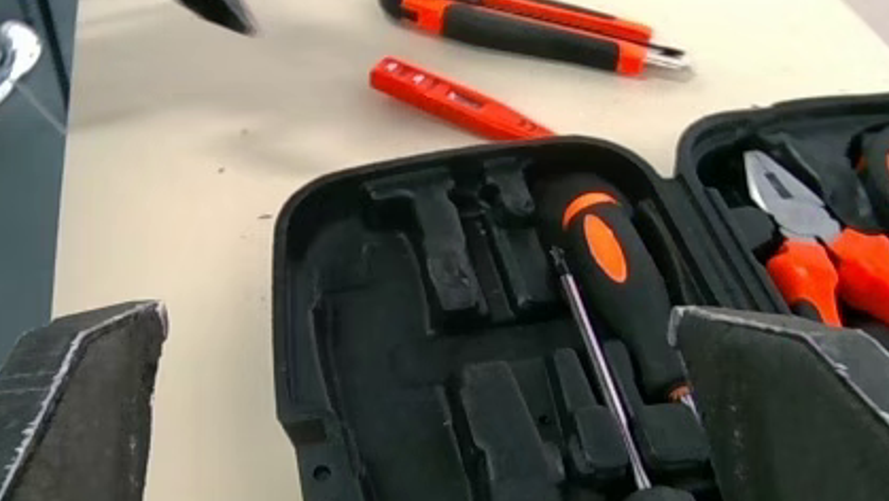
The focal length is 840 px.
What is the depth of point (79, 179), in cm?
35.8
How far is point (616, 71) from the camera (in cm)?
38.2
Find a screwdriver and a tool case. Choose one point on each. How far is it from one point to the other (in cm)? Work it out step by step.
Screwdriver: at (584, 215), depth ≈ 29.2 cm
Tool case: at (448, 425), depth ≈ 26.0 cm
Gap in the image plane ≈ 8.5 cm
Depth gap = 29.2 − 26.0 = 3.2 cm
Distance = √(gap in the image plane² + depth gap²) = √(8.5² + 3.2²) = 9.1 cm
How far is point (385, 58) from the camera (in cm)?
37.6
